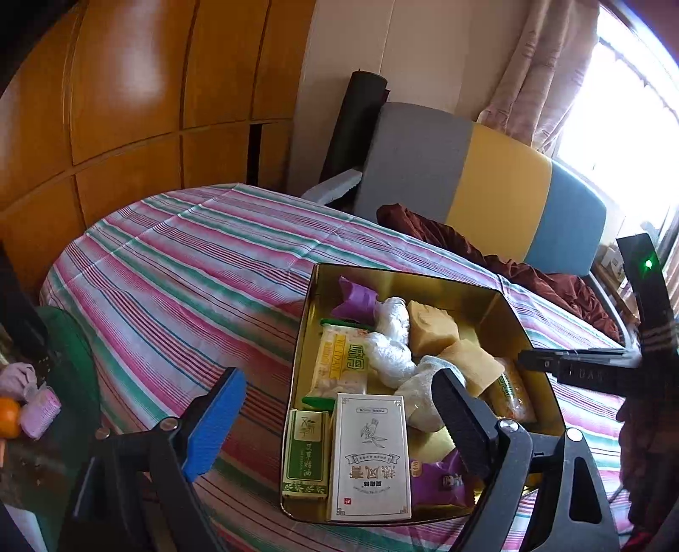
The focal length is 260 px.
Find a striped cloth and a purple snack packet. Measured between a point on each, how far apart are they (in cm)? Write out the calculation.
Striped cloth: pixel (187, 284), depth ≈ 32.1 cm
Purple snack packet: pixel (357, 307), depth ≈ 29.8 cm
Difference in the image plane ≈ 23.4 cm
Depth difference = 32.1 - 29.8 = 2.3 cm
Total distance = √(difference in the image plane² + depth difference²) = √(23.4² + 2.3²) = 23.5 cm
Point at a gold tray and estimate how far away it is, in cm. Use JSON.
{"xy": [482, 313], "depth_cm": 35.5}
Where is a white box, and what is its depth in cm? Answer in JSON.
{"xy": [371, 476], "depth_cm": 13.6}
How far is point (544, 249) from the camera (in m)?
0.813
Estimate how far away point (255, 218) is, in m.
0.499
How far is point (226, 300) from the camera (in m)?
0.314
